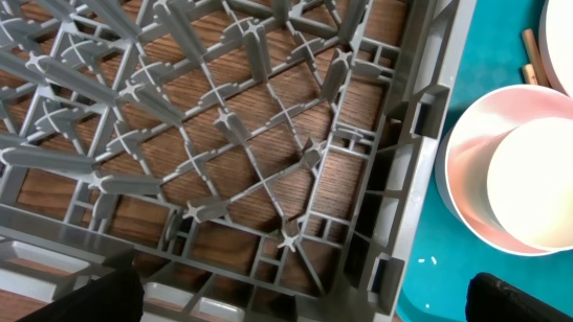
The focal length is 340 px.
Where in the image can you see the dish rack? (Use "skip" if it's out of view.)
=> (x=233, y=155)
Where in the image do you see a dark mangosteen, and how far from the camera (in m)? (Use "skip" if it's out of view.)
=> skip
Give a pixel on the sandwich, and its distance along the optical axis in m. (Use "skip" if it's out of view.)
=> skip
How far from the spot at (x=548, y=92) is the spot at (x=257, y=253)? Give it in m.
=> 0.238 m
